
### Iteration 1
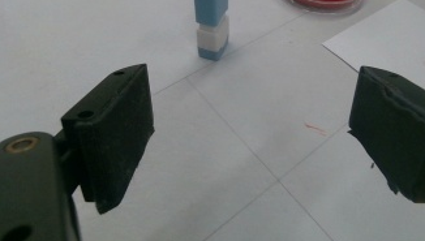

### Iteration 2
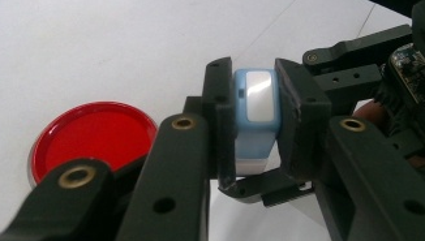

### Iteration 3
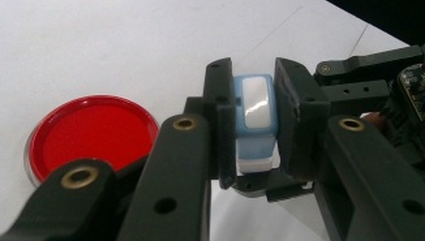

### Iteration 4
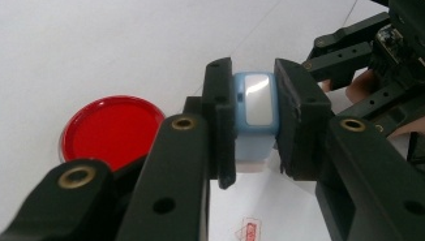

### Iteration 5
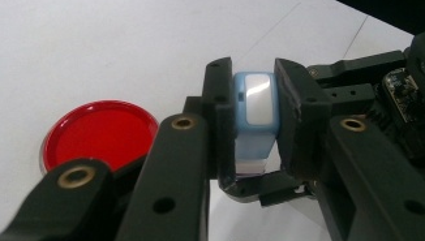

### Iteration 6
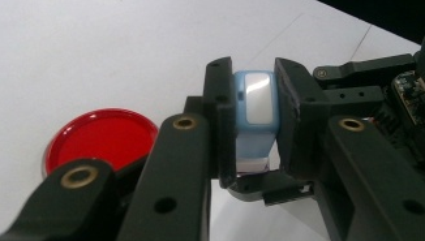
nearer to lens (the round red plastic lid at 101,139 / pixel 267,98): pixel 267,98
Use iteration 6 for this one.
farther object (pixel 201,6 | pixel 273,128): pixel 201,6
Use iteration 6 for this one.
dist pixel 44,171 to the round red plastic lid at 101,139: 1.5 inches
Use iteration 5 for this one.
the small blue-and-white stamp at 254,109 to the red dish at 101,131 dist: 5.7 inches
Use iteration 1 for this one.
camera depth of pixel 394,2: 9.1 inches
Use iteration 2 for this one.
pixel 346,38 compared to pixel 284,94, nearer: pixel 284,94
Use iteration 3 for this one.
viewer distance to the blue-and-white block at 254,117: 3.9 inches
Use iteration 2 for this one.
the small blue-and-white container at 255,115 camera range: 3.9 inches
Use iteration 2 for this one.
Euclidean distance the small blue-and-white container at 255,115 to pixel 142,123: 4.7 inches
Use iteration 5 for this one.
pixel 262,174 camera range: 5.5 inches
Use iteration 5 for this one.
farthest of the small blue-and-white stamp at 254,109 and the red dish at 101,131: the red dish
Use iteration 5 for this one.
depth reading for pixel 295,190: 5.5 inches
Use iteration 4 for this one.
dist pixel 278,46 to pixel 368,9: 7.2 inches
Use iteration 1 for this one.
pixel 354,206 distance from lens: 5.6 inches
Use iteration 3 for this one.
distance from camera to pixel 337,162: 2.8 inches
